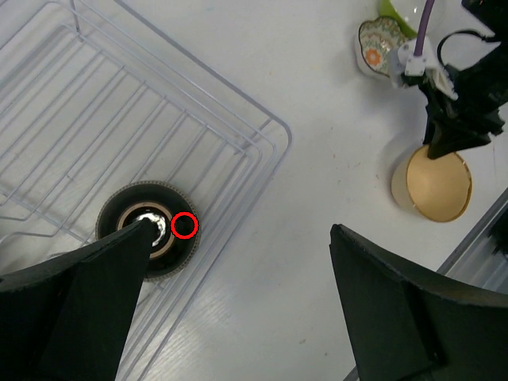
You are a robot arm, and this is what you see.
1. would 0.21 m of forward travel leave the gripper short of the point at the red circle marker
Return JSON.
{"estimate": false}
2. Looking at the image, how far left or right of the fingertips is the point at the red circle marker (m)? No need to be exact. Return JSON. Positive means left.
{"left_m": 0.06}
